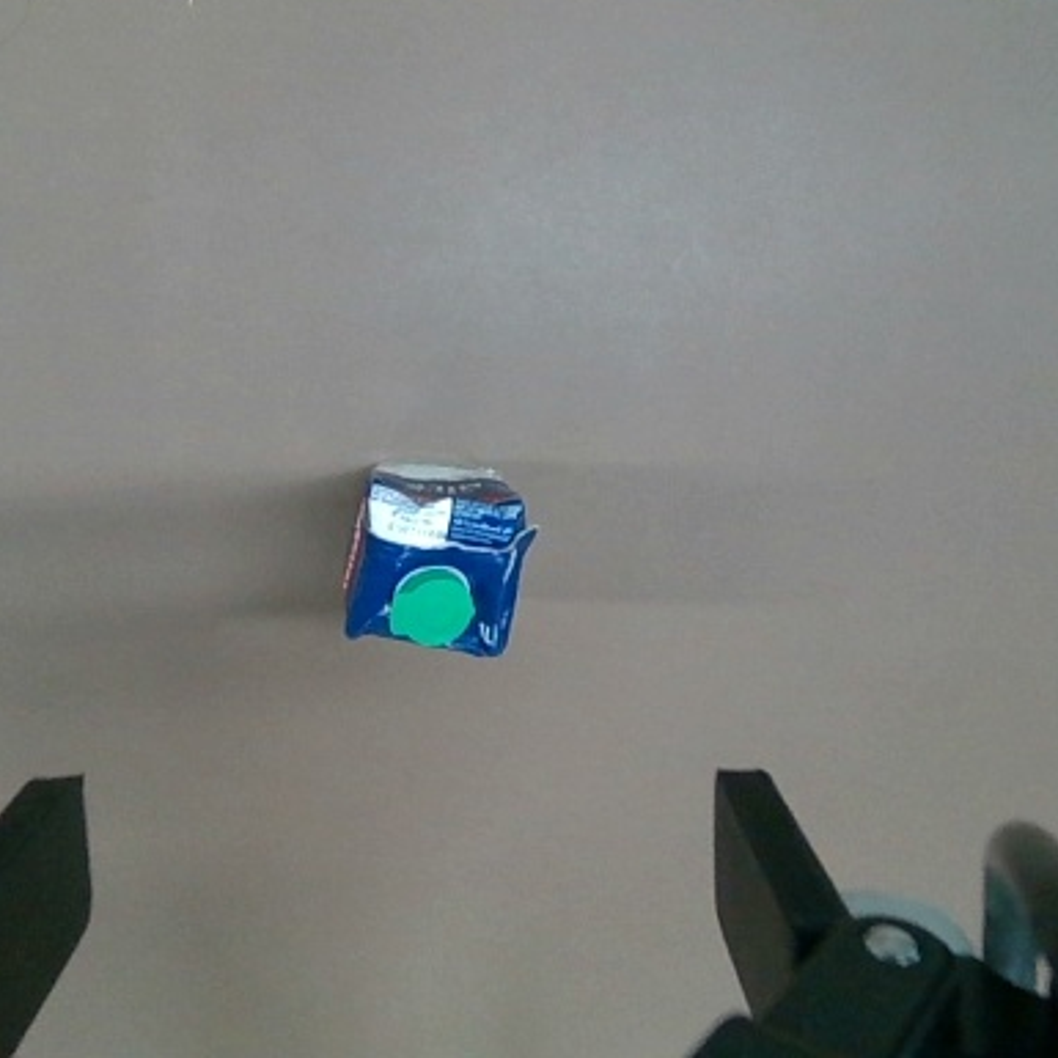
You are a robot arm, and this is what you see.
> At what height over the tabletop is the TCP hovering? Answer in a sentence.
The fingertips are 473 mm off the tabletop.
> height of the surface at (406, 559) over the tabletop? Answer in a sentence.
Relative to the tabletop, the height of the surface at (406, 559) is 205 mm.
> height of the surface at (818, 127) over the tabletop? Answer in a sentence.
The surface at (818, 127) is 0 mm above the tabletop.
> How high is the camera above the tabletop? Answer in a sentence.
The camera is 632 mm above the tabletop.
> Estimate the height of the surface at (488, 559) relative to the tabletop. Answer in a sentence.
Relative to the tabletop, the height of the surface at (488, 559) is 199 mm.
